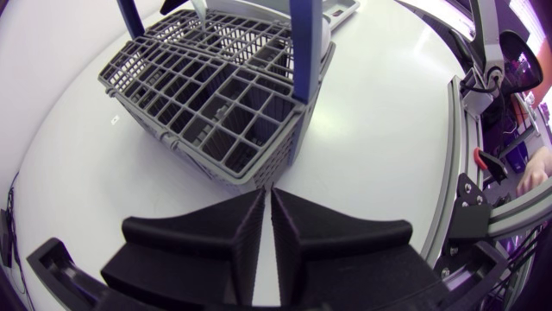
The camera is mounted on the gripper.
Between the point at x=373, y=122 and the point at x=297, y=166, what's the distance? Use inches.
5.2

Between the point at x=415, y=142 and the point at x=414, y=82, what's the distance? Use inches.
5.9

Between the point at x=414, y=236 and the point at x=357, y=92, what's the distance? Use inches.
9.0

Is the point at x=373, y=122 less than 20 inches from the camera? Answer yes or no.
Yes.

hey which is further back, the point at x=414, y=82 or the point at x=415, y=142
point at x=414, y=82

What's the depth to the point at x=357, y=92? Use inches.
11.0

